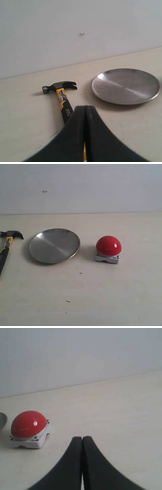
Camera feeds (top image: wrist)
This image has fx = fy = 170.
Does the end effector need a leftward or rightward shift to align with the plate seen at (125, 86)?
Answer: right
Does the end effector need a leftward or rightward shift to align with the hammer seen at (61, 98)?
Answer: left
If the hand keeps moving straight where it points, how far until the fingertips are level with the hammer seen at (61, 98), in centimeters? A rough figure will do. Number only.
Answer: 31
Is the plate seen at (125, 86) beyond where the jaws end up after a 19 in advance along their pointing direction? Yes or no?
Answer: no
